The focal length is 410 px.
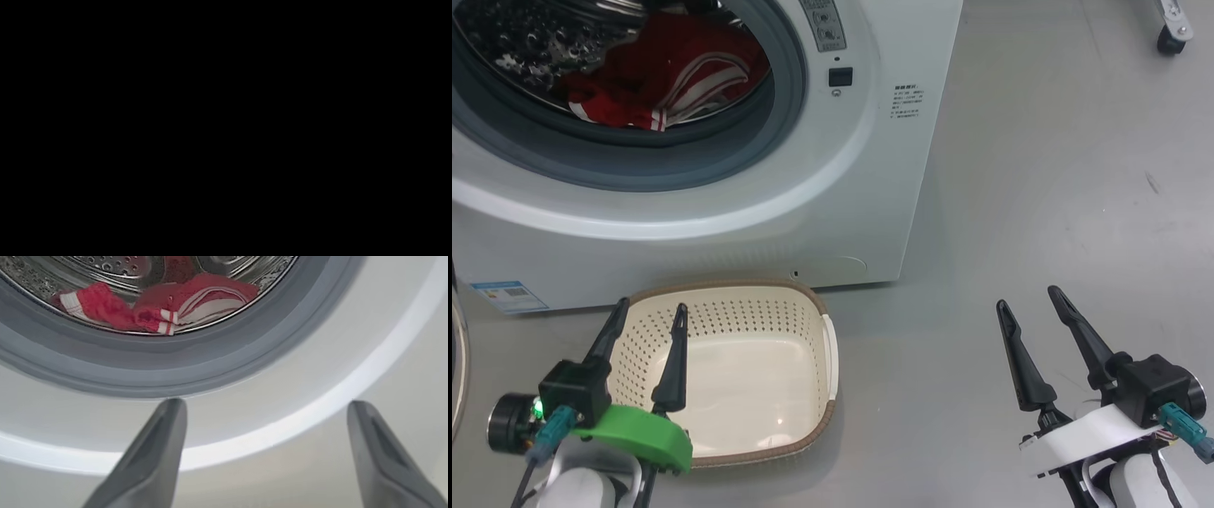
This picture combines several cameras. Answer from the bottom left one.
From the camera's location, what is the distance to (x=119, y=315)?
0.369 meters

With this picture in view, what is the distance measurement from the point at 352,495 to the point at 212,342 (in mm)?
243

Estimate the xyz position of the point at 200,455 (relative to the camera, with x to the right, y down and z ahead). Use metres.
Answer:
(-0.020, 0.067, 0.370)

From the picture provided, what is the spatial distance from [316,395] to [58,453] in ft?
0.735

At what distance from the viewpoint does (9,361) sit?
29.9 cm

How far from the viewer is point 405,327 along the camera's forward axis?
0.316m

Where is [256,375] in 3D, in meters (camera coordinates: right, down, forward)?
(0.028, -0.005, 0.337)

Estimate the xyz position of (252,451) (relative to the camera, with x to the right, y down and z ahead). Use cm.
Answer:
(2.7, 6.4, 36.6)

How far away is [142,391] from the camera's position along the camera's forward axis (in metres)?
0.332

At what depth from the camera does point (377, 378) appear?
13.11 inches

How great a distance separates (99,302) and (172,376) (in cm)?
9.7

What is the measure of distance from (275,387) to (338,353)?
0.204ft

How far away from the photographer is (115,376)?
323mm

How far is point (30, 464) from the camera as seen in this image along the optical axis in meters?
0.339

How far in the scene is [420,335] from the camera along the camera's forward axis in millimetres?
311

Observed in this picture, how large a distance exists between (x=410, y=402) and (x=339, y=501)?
0.148 metres

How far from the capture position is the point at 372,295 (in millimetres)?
304
